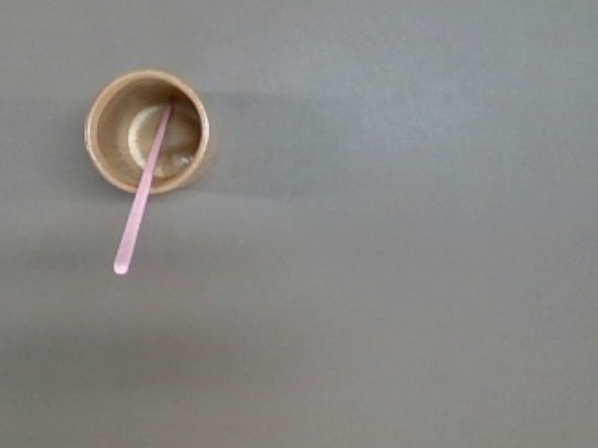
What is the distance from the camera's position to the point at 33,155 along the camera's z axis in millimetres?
577

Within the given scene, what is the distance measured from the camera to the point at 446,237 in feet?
1.96

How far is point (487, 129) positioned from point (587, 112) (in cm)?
8.3

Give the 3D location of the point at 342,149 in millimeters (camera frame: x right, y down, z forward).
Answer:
(34, -61, 587)

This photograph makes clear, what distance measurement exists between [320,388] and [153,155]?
252 mm

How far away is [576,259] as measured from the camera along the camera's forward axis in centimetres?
60.4

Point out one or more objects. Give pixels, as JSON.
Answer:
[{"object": "chopstick", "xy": [138, 206]}, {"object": "cup", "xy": [149, 129]}]

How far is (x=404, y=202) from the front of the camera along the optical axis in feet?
1.95

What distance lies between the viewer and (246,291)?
23.45 inches

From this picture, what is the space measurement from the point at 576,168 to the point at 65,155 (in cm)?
42.2

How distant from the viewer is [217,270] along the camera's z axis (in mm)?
593

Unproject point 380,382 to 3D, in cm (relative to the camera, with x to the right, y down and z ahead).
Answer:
(6.8, 13.5, 60.8)

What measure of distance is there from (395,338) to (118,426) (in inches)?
9.82

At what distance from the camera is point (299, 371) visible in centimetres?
60.4

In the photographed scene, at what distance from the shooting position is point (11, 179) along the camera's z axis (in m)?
0.58
